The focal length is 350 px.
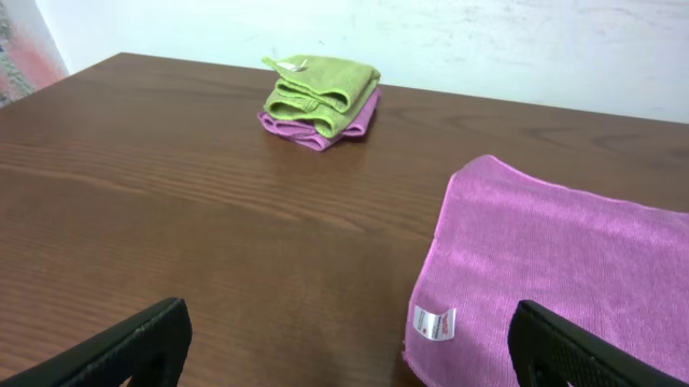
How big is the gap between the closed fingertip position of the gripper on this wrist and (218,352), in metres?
0.184

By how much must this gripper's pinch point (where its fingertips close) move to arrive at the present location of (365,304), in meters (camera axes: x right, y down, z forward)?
(0.015, 0.052, 0.177)

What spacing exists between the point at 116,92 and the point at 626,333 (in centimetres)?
68.0

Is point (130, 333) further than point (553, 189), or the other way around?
point (553, 189)

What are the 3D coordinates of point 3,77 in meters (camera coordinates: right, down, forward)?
(-0.655, -0.222, 0.662)

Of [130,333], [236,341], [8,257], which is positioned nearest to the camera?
[130,333]

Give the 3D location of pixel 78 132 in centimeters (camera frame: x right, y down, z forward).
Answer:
(-34.3, -7.9, 44.1)

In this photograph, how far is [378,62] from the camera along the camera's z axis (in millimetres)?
613

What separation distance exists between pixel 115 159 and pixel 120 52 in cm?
43.9

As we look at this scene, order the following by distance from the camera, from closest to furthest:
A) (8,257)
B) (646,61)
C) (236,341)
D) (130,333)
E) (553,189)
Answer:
(130,333) < (236,341) < (8,257) < (553,189) < (646,61)

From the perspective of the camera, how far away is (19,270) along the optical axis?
281 millimetres

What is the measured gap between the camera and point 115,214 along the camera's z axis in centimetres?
33.4

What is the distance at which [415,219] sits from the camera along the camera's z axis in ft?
1.141

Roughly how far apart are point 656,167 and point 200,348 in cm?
55.7

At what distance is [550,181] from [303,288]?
31.7cm

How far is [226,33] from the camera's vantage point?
0.637 metres

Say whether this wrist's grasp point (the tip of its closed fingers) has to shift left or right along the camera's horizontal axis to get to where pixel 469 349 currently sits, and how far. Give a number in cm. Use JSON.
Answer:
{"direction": "right", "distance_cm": 8.8}

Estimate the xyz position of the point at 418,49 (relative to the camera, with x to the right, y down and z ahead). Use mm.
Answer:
(120, -243, 586)

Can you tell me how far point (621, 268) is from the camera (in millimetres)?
312

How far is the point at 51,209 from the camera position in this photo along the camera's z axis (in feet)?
1.104

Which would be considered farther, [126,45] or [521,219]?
[126,45]

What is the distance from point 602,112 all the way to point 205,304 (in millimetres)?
661

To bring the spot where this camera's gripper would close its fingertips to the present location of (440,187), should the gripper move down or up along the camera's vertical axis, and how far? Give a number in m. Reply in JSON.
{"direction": "up", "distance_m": 0.041}

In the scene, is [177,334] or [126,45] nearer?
[177,334]

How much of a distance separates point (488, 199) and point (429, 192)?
6.3 cm

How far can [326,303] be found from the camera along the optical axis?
0.891 feet

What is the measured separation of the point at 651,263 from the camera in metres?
0.317
